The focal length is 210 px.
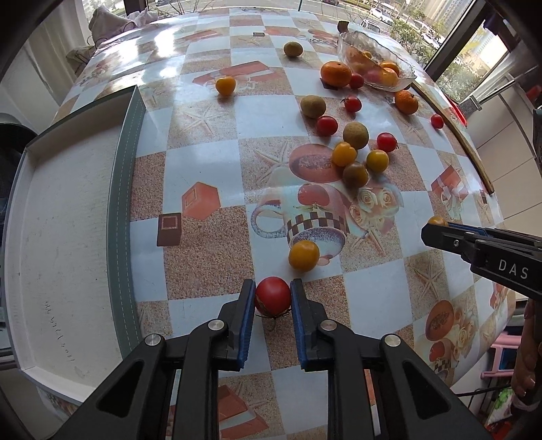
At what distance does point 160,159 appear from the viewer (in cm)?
15.8

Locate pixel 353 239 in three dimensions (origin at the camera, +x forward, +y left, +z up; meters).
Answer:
(0.161, -0.065, -0.006)

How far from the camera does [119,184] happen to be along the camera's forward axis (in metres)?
0.122

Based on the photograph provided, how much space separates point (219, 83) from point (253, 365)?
25.3 cm

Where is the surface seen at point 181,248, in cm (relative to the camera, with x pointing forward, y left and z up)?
(14.3, 6.7, -1.2)

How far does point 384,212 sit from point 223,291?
0.499 feet

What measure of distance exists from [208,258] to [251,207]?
4.9 cm

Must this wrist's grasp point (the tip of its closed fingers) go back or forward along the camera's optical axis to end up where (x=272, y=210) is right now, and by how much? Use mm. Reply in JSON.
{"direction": "forward", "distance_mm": 27}

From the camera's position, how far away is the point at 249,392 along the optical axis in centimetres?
12.0

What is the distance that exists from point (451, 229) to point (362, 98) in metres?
0.196

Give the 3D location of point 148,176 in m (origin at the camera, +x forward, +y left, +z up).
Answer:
(0.153, 0.107, 0.048)

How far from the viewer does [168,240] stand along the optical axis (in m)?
0.142

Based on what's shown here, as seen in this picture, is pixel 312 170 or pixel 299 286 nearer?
pixel 299 286

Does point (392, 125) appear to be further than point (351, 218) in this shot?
Yes

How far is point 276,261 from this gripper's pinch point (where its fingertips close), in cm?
2.3

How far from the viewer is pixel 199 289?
13.7 centimetres

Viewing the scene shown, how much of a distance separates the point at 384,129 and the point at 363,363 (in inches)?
9.50

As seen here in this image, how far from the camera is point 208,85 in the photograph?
187 millimetres

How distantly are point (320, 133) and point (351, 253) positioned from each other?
11.5 cm

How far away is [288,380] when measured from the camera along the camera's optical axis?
126 millimetres

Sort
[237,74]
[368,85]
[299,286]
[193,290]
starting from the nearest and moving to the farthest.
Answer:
[299,286] < [193,290] < [237,74] < [368,85]

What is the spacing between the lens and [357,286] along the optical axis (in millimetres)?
151

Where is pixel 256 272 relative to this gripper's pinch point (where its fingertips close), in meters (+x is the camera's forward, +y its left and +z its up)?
(0.015, 0.011, 0.006)

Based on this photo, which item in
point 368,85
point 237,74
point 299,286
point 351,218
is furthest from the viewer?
point 368,85

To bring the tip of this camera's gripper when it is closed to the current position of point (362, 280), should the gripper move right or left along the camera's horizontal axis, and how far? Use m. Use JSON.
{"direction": "right", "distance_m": 0.071}

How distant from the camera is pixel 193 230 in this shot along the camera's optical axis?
0.480 feet
